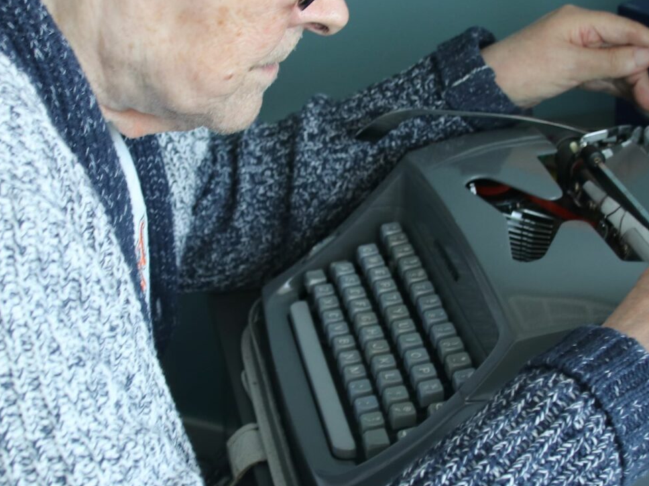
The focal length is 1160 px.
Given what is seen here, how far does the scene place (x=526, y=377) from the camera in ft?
2.42

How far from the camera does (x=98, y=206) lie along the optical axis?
69 cm

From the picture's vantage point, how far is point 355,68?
1624 mm

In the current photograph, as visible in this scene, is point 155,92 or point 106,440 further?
point 155,92

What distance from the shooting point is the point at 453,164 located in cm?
108

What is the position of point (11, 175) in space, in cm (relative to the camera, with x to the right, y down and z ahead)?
(-17, -4, 63)

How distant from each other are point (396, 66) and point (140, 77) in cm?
83

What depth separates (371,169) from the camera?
1186 millimetres

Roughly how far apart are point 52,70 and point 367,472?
35 centimetres

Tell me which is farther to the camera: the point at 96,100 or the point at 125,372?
the point at 96,100

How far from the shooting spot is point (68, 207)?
652mm

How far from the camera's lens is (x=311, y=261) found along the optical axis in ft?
3.59

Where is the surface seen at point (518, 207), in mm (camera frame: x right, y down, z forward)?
(175, -32, 1047)

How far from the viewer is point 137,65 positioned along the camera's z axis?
2.70ft

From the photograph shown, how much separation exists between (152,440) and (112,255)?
0.11m

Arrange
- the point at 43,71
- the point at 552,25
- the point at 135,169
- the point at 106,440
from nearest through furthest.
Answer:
the point at 106,440 < the point at 43,71 < the point at 135,169 < the point at 552,25

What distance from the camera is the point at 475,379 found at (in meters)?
0.83

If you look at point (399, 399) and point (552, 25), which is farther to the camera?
point (552, 25)

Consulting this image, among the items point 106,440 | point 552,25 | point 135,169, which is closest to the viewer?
point 106,440

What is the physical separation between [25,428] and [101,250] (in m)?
0.13

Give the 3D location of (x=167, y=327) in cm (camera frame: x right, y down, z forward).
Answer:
(-15, 8, 111)

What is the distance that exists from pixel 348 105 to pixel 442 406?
19.6 inches

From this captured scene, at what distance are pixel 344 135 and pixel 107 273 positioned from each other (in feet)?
1.92
